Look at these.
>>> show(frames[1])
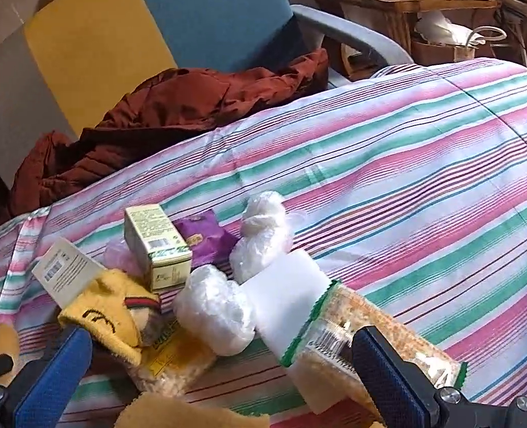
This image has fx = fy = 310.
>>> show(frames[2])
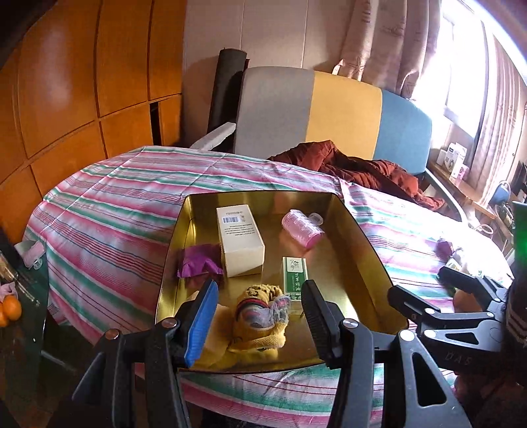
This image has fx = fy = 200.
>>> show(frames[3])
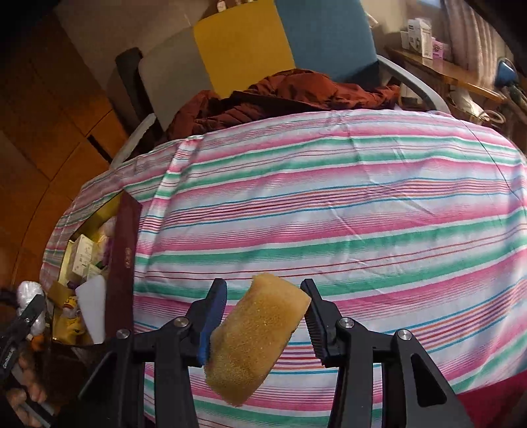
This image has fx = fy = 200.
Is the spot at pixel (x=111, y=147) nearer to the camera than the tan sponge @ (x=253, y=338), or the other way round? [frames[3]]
the tan sponge @ (x=253, y=338)
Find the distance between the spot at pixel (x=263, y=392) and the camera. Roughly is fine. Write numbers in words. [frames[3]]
six inches
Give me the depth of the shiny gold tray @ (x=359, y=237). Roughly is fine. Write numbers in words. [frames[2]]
eleven inches
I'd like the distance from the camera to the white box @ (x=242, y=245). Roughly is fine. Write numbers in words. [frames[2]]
ten inches
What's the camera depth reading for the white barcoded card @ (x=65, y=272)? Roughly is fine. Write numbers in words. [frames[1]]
nine inches
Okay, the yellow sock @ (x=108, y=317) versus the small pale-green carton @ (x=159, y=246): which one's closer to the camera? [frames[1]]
the yellow sock
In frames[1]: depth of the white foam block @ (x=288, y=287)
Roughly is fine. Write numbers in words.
eight inches
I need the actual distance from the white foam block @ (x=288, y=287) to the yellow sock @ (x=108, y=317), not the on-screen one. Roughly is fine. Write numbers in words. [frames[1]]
five inches
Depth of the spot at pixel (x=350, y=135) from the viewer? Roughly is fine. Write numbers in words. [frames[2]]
thirty-five inches
